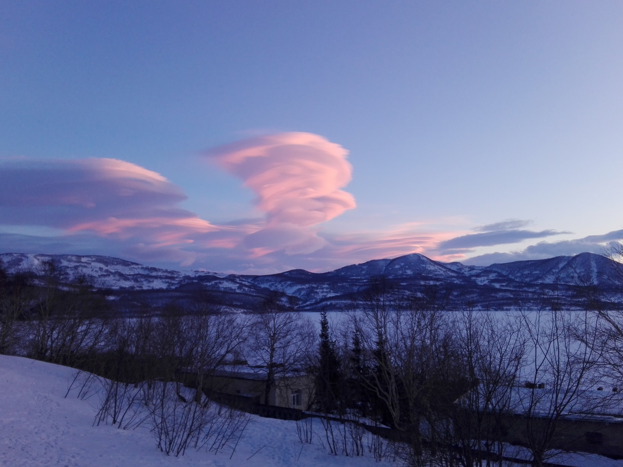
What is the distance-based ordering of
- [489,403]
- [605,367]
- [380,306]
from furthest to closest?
[380,306] > [605,367] > [489,403]

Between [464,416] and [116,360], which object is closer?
[464,416]

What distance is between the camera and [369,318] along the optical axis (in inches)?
857

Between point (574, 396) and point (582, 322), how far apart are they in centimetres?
304

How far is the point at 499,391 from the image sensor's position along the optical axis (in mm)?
9889

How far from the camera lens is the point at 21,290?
3784 cm

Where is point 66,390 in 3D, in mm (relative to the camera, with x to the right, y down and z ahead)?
(-10661, 6857, 20120)

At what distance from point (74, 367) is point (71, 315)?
19.3ft

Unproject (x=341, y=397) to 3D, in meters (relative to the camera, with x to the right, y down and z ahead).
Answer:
(1.43, 7.88, 22.32)

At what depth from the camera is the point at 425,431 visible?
44.4 feet

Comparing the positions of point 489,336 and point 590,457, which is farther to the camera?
point 590,457

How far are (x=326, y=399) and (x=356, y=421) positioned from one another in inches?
63.3

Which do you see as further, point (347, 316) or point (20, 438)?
point (347, 316)

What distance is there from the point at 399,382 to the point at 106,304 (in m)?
29.9

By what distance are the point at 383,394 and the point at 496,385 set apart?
14.8m

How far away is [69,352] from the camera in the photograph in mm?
32986

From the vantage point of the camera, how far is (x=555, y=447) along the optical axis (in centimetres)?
930

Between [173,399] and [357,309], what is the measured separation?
467 inches

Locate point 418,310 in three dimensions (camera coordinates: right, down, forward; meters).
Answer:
(4.65, 3.37, 20.38)

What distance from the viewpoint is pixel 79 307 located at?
36996mm

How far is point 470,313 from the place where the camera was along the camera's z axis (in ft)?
40.1

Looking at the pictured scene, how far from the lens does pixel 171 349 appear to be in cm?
2977

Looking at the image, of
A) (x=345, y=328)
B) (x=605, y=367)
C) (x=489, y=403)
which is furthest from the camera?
(x=345, y=328)
